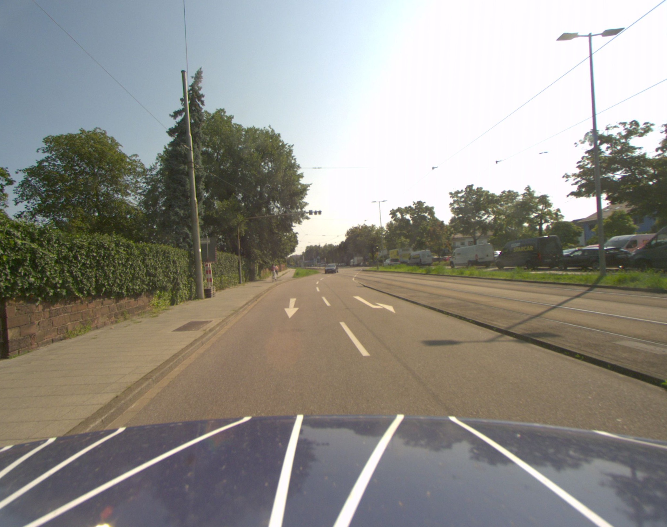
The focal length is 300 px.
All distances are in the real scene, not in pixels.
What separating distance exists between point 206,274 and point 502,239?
6968cm

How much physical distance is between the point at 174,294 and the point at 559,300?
43.4 ft

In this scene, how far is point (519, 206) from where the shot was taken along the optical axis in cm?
2846

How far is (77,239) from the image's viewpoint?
6.41m

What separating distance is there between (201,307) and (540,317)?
10.8 m

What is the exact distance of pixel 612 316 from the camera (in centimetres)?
742

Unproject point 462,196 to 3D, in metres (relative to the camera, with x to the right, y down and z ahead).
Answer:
(15.70, -8.25, 39.17)

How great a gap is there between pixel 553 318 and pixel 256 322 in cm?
746

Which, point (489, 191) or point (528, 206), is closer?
point (528, 206)

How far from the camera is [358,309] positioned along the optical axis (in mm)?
9718

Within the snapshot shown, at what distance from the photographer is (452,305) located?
32.4 ft

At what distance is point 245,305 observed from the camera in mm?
11530

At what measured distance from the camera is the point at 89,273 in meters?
6.44

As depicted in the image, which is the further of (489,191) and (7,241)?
(489,191)

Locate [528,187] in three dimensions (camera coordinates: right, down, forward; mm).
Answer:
(17361, -6849, 29256)

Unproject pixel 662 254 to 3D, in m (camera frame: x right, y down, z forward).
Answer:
(16.82, -0.44, 17.46)

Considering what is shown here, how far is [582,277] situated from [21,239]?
59.1 ft

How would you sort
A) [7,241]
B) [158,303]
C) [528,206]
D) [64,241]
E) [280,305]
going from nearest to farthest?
[7,241] < [64,241] < [158,303] < [280,305] < [528,206]

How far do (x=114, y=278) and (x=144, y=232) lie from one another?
19405 mm

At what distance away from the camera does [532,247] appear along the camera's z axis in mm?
26090

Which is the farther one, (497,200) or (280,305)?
(497,200)

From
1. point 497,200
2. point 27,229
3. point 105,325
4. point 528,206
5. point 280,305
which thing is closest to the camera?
point 27,229

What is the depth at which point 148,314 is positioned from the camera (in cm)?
921
